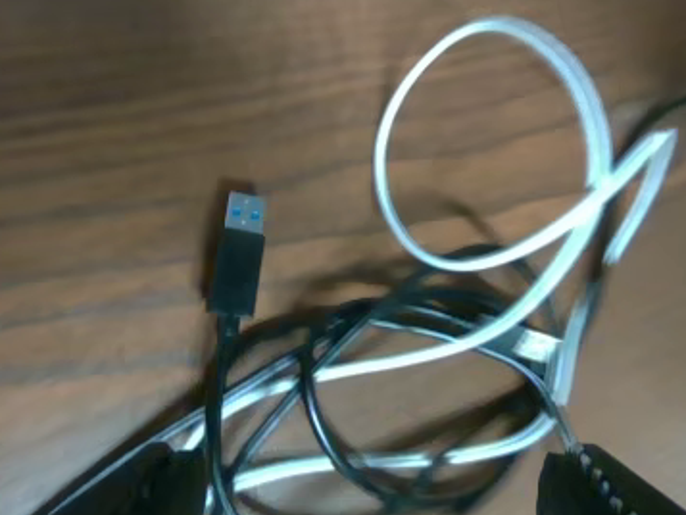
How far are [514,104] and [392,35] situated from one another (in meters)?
0.060

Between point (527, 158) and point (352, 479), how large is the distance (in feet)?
0.478

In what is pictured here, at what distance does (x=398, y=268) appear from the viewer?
0.760 ft

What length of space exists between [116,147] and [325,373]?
10.0cm

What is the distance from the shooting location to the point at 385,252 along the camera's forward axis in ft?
0.755

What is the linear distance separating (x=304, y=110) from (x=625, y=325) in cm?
17.0

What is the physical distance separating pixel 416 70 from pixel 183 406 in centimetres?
14.9

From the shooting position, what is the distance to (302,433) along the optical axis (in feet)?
0.702

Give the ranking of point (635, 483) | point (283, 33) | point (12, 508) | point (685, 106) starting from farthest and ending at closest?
point (685, 106) > point (283, 33) > point (12, 508) > point (635, 483)

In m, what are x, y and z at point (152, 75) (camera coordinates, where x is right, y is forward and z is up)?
(-0.061, 0.204, 0.058)

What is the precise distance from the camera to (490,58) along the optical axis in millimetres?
254

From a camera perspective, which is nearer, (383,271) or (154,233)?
(154,233)

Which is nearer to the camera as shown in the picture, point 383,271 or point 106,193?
point 106,193

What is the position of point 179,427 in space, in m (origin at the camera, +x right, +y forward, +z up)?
(-0.051, 0.197, -0.053)

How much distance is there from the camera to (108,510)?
7.5 cm

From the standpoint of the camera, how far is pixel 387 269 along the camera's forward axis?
0.230 metres

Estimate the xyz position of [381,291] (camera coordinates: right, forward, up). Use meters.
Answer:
(0.014, 0.228, -0.012)

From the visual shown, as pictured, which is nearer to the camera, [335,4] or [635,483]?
[635,483]

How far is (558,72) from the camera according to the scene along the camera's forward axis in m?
0.268

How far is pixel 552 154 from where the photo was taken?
10.35 inches

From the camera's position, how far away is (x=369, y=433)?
223 millimetres

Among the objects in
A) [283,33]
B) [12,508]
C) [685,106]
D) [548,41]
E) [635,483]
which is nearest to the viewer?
[635,483]
